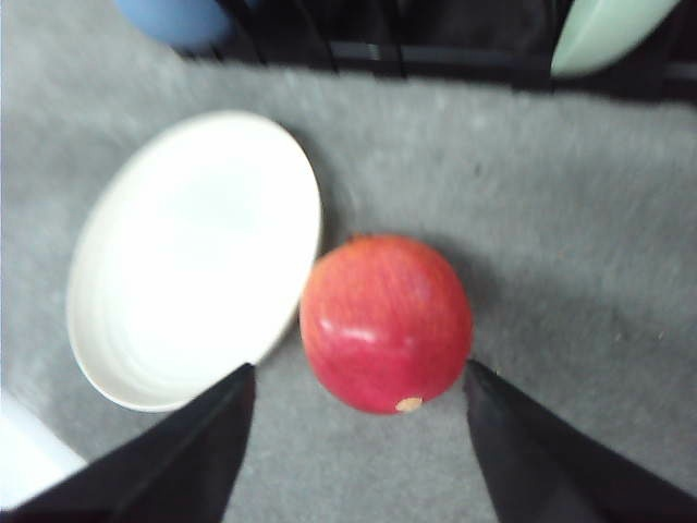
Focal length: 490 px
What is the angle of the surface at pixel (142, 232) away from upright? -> 69°
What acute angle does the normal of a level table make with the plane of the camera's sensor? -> 57°
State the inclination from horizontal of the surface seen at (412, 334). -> 41°
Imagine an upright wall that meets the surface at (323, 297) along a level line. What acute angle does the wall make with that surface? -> 70°
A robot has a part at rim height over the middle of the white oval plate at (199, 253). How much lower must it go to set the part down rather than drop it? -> 0.023 m
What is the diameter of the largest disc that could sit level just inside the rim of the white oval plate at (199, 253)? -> 0.187 m
